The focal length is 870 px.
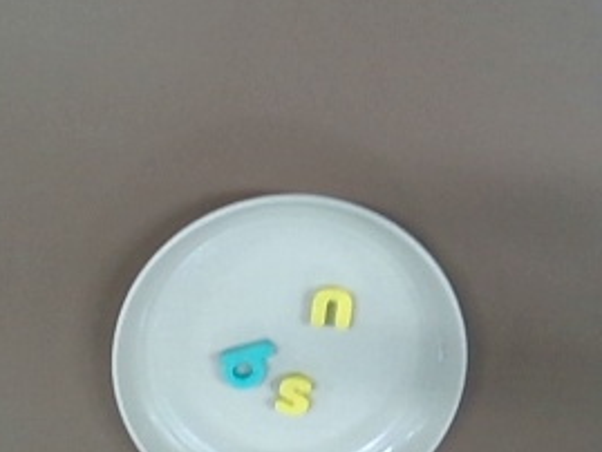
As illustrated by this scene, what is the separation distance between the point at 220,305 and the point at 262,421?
77 millimetres

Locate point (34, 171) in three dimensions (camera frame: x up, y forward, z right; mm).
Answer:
(29, 472, -144)

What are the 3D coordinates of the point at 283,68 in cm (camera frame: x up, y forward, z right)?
(8.4, 46.5, -0.9)

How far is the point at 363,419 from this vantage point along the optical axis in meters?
0.512

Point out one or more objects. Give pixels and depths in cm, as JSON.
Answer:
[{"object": "beige plate", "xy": [189, 415], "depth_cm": 50.5}]

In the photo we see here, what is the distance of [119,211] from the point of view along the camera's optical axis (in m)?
0.480

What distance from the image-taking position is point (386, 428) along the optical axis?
0.511 metres

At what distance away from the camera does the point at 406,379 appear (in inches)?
19.88

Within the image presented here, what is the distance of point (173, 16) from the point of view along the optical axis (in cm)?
45.6

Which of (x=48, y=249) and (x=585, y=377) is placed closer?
(x=48, y=249)

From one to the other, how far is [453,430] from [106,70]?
0.954 feet

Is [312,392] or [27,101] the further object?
[312,392]

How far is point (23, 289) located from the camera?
1.603ft

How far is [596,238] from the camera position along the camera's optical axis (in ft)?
1.629

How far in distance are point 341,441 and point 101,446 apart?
0.469ft

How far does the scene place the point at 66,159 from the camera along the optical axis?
0.472 meters

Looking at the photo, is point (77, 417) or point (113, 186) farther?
point (77, 417)

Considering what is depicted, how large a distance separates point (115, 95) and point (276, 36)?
0.091 m
